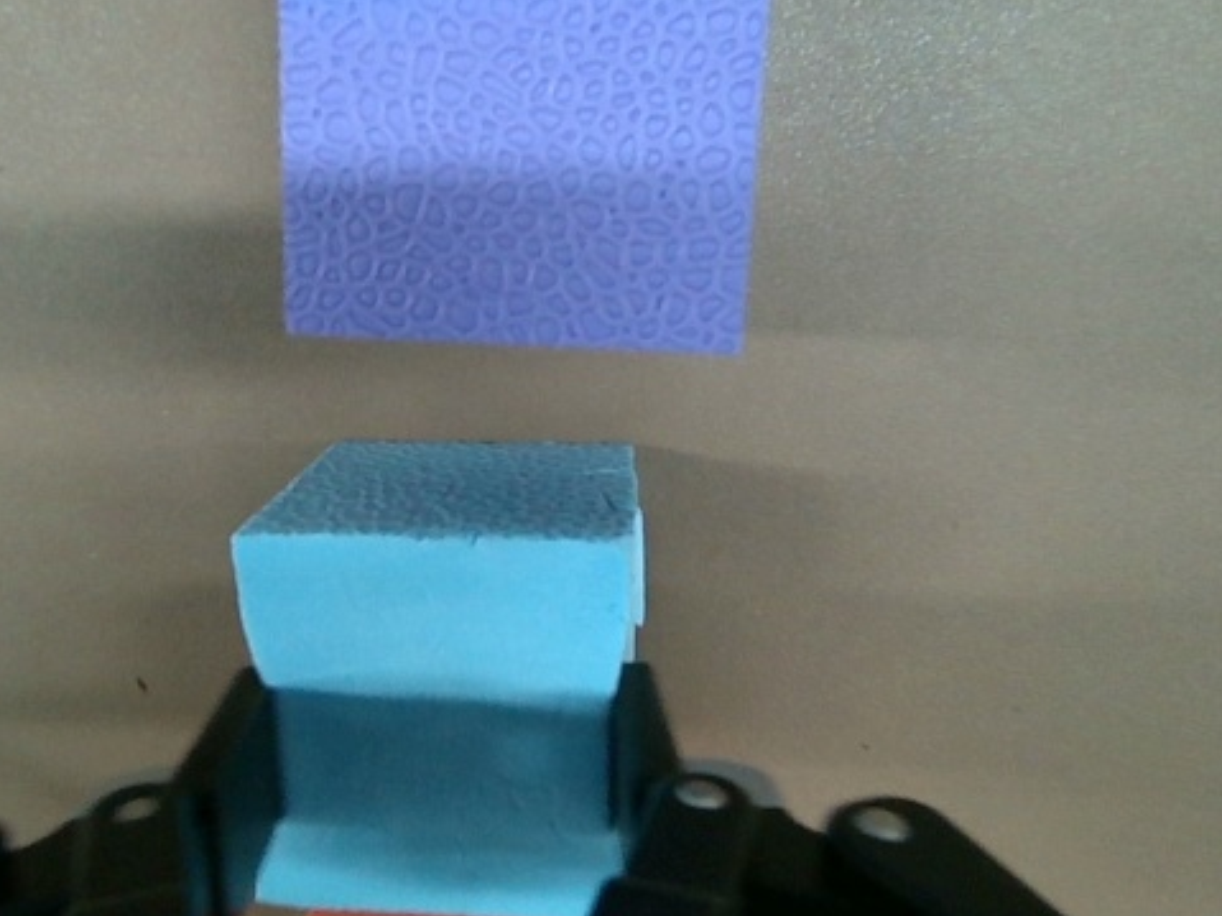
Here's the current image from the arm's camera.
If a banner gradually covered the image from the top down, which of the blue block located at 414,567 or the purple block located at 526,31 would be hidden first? The purple block
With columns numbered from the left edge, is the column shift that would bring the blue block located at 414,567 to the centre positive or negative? Positive
